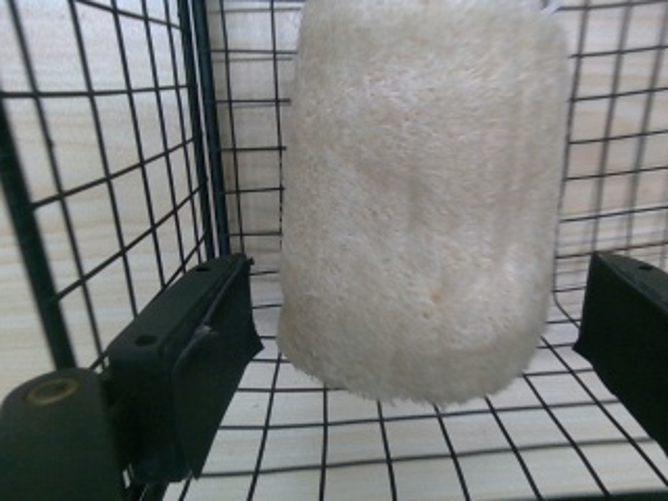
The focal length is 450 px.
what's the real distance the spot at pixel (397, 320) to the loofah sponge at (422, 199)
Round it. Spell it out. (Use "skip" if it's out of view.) one inch
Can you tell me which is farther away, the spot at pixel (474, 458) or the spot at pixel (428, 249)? the spot at pixel (474, 458)
